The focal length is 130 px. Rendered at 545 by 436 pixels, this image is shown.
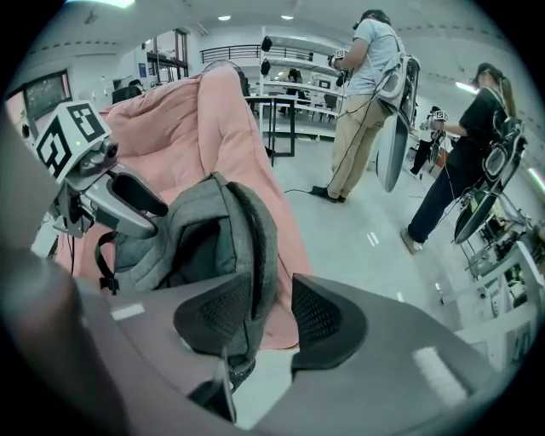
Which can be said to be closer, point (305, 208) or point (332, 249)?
point (332, 249)

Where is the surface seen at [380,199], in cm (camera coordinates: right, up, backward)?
(140.0, 18.3, -131.2)

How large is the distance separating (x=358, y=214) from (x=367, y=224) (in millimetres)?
134

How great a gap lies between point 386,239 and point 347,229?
42.9cm

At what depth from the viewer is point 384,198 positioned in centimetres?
133.5

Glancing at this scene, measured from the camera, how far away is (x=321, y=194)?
4.165 ft

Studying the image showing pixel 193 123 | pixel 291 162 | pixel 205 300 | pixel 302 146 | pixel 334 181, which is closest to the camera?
pixel 205 300

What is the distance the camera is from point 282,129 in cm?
225.8

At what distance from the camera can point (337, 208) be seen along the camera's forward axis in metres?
1.171

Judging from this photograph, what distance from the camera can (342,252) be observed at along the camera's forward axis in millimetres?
864

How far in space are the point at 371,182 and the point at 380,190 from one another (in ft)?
0.567

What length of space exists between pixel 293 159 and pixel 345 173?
36.14 inches

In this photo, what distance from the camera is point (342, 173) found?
103.3 cm

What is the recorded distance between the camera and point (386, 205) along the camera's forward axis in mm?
1245

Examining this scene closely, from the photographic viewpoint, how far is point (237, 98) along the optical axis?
0.292m

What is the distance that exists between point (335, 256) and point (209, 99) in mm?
1079

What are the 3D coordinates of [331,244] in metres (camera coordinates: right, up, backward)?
(0.483, -0.231, -0.908)

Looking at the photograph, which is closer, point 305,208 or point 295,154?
point 305,208

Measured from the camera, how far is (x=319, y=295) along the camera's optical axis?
71 millimetres

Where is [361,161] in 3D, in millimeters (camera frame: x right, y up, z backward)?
(826, 468, -951)

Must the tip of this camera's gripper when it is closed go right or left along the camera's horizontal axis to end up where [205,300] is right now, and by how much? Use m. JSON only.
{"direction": "left", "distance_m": 0.030}

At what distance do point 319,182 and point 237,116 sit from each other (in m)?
1.333

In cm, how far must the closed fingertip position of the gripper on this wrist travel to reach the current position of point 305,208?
110.2

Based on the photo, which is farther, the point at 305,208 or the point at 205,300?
the point at 305,208

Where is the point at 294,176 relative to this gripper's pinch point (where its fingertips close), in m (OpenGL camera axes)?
(0.316, 0.496, -1.365)

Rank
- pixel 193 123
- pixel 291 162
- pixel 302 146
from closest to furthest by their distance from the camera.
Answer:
pixel 193 123, pixel 291 162, pixel 302 146

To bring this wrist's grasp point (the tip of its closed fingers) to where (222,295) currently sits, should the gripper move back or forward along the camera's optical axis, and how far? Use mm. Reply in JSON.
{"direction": "back", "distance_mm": 30}
